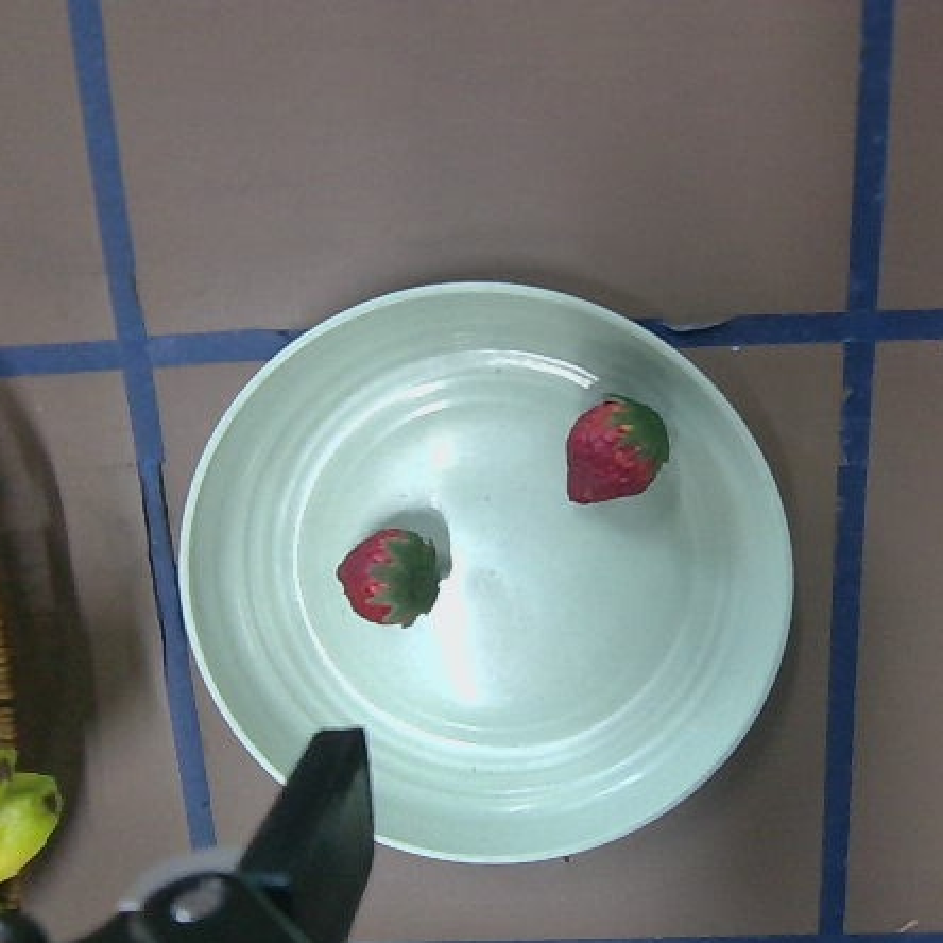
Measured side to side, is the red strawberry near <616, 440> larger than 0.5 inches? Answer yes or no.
yes
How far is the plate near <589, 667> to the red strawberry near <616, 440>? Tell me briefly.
As the crow flies, the plate near <589, 667> to the red strawberry near <616, 440> is 4 inches.
